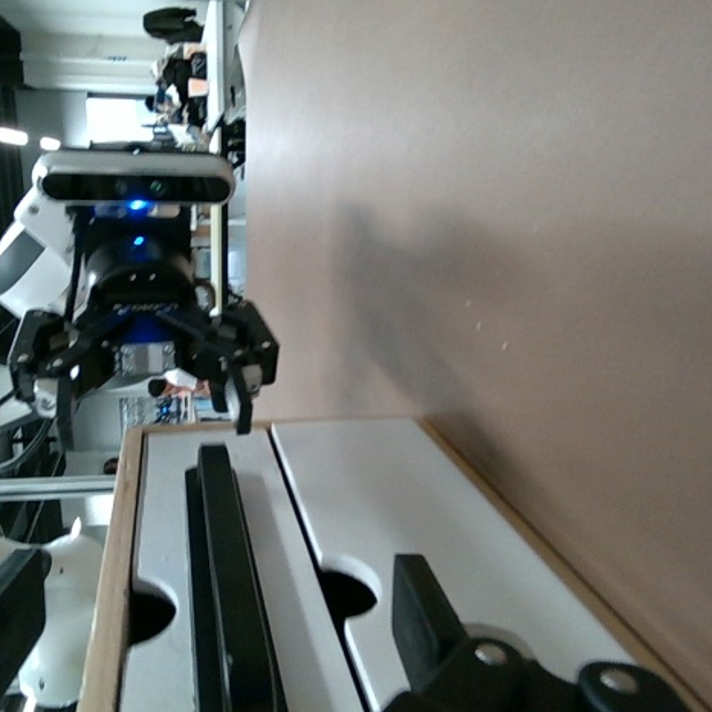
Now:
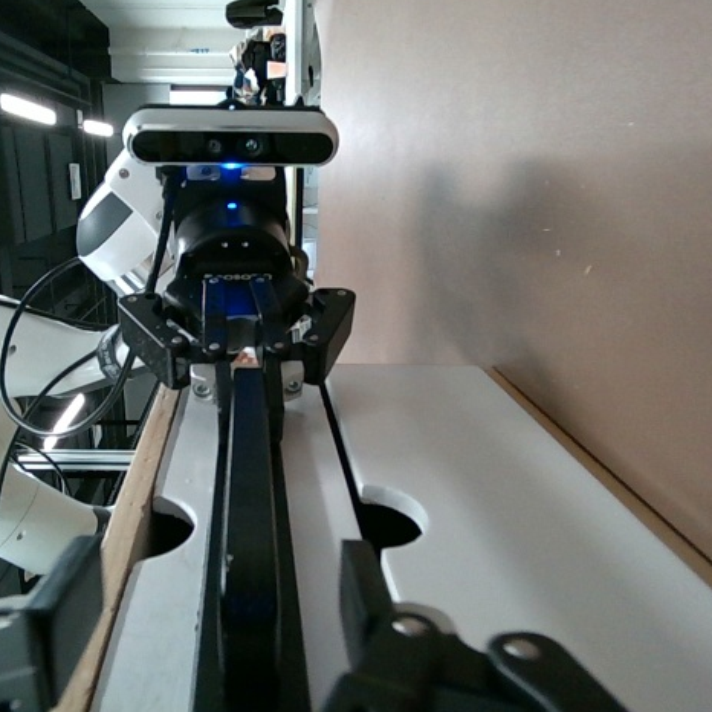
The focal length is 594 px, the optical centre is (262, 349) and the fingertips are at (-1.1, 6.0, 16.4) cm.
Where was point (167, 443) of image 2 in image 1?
[137, 519]
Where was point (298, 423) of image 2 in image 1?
[257, 490]
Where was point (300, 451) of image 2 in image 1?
[262, 521]
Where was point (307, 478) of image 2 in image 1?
[273, 550]
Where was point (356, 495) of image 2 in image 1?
[317, 564]
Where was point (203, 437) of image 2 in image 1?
[173, 511]
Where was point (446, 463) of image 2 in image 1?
[392, 526]
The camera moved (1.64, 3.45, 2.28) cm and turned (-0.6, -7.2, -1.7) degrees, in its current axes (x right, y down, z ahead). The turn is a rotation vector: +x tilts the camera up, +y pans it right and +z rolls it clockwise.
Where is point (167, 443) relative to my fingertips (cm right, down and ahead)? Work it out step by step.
Same point in image 1: (137, 519)
Lens distortion: small
Without the rotation = (137, 519) rotated by (0.6, 7.2, 1.7) degrees = (209, 507)
Disparity in y = 507 − 443 = 64 px
Pixels from centre = 507 − 349 = 158 px
Depth = (focal length × move down − pixels from centre × move ahead) ÷ disparity = (594 × 3.45 − 158 × 2.28) ÷ 64 = (2049.3 − 360.24) ÷ 64 = 1689.06 ÷ 64 = 26.4 cm
Right of the camera = (x − centre x) × depth ÷ focal length = (167 − 262) × 26.4 ÷ 594 = -4.2 cm
Down from the camera = (y − centre y) × depth ÷ focal length = (443 − 349) × 26.4 ÷ 594 = 4.2 cm
Offset = (right, down, depth) − fingertips = (-4.2, 4.2, 26.4) − (-1.1, 6.0, 16.4) = (-3.1, -1.8, 10.0) cm
Would closing now pinch that exact spot? no
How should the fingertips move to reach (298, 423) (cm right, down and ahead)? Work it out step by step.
Same point in image 1: (257, 490)
Lens distortion: small
Without the rotation = (257, 490) rotated by (0.6, 7.2, 1.7) degrees = (328, 485)
Disparity in y = 485 − 423 = 62 px
Pixels from centre = 485 − 349 = 136 px
Depth = (focal length × move down − pixels from centre × move ahead) ÷ disparity = (594 × 3.45 − 136 × 2.28) ÷ 62 = (2049.3 − 310.08) ÷ 62 = 1739.22 ÷ 62 = 28.1 cm
Right of the camera = (x − centre x) × depth ÷ focal length = (298 − 262) × 28.1 ÷ 594 = 1.7 cm
Down from the camera = (y − centre y) × depth ÷ focal length = (423 − 349) × 28.1 ÷ 594 = 3.5 cm
Offset = (right, down, depth) − fingertips = (1.7, 3.5, 28.1) − (-1.1, 6.0, 16.4) = (2.8, -2.5, 11.7) cm
Would closing now pinch that exact spot? no
